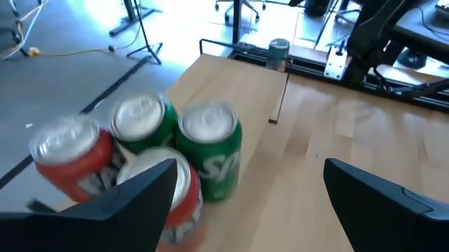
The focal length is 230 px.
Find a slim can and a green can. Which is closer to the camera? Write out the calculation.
Slim can: pixel (279, 44), depth ≈ 56.8 cm
Green can: pixel (208, 136), depth ≈ 20.0 cm
Compare the depths: 20.0 < 56.8
Closer to the camera: green can
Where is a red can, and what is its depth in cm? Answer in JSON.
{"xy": [78, 157], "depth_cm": 19.0}
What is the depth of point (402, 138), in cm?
54.1
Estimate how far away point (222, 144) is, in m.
0.202
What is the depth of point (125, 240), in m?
0.064
